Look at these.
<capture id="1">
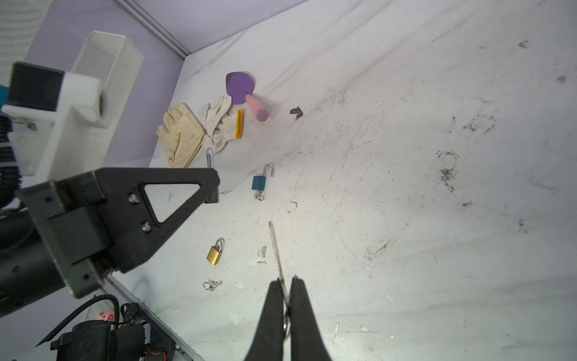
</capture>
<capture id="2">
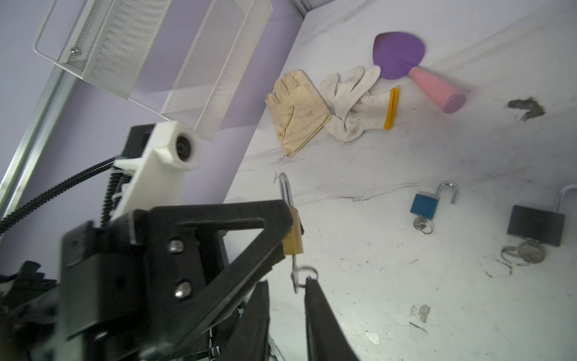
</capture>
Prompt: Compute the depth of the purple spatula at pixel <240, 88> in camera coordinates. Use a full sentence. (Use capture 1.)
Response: The purple spatula at pixel <240, 88> lies at roughly 49.2 cm from the camera.

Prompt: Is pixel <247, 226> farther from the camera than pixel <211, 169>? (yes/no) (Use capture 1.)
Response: Yes.

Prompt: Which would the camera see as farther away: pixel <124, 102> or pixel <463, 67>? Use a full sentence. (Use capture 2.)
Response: Ranking pixel <124, 102> and pixel <463, 67> by depth, the farther comes out as pixel <124, 102>.

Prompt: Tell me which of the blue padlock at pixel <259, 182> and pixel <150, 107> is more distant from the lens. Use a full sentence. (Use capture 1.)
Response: Comparing how far the blue padlock at pixel <259, 182> and pixel <150, 107> are from the camera, the farther is pixel <150, 107>.

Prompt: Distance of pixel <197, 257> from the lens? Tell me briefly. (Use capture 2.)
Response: The camera is separated from pixel <197, 257> by 11.5 cm.

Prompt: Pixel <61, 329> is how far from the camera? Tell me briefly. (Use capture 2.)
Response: The distance between the lens and pixel <61, 329> is 8.2 cm.

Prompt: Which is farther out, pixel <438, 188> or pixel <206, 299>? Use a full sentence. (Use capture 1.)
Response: Of the pair pixel <438, 188> and pixel <206, 299>, the one farther out is pixel <206, 299>.

